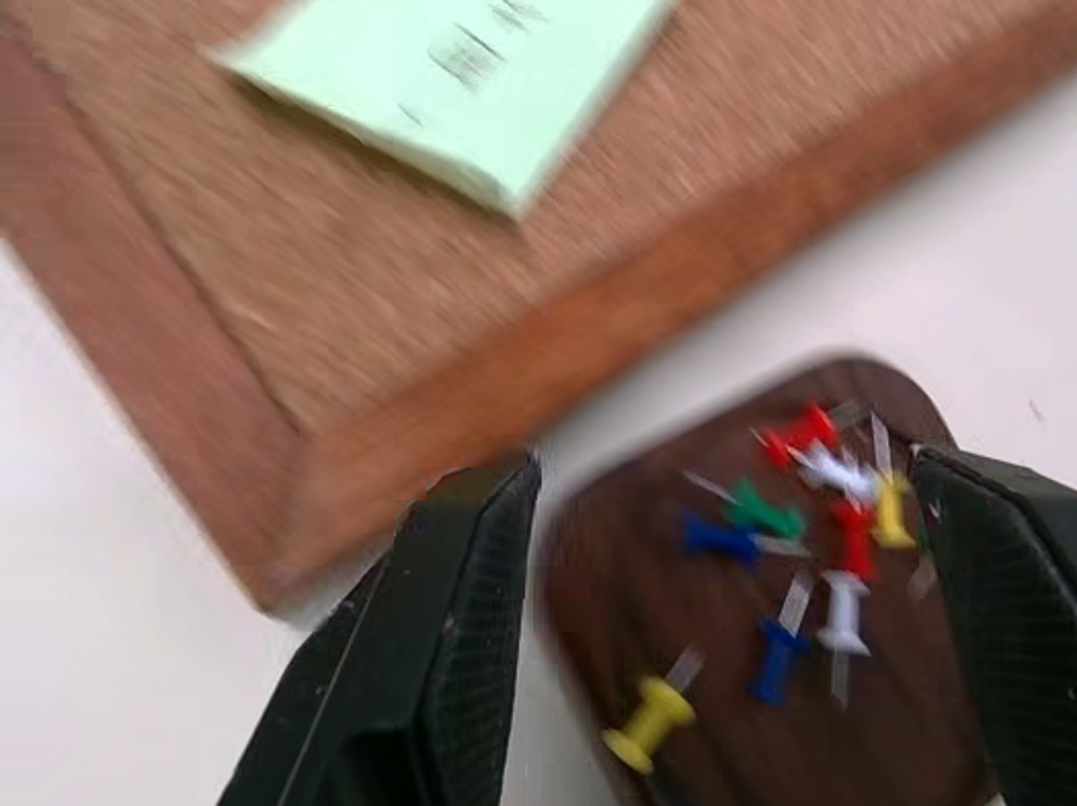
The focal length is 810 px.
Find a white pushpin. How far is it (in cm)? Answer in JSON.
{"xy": [842, 638], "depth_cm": 14.9}
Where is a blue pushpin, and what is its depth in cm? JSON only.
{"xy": [786, 642], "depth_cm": 14.5}
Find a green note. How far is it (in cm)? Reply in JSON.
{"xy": [466, 37], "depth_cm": 14.9}
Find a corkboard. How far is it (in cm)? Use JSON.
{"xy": [316, 331], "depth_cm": 13.0}
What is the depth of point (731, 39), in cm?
17.0
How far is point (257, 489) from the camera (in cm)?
12.0
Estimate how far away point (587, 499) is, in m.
0.14
